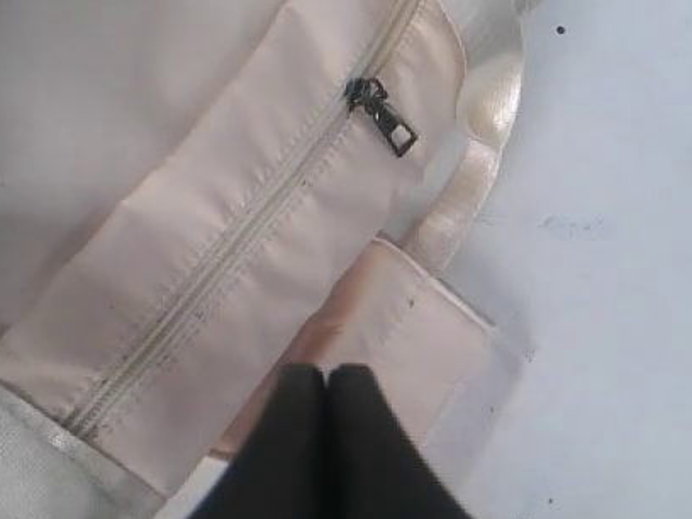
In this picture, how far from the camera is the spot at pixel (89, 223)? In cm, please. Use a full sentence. From where the picture was taken, the spot at pixel (89, 223) is about 23.9 centimetres away.
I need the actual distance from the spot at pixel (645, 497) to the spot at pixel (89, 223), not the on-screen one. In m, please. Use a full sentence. The spot at pixel (645, 497) and the spot at pixel (89, 223) are 0.259 metres apart.
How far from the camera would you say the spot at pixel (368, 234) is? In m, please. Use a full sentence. The spot at pixel (368, 234) appears at a camera distance of 0.294 metres.
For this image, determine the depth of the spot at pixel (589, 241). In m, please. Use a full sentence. The spot at pixel (589, 241) has a depth from the camera of 0.383 metres.
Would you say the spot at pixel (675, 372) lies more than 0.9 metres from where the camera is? no
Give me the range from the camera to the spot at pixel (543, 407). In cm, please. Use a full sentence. From the viewpoint of this photo, the spot at pixel (543, 407) is 36.0 centimetres away.
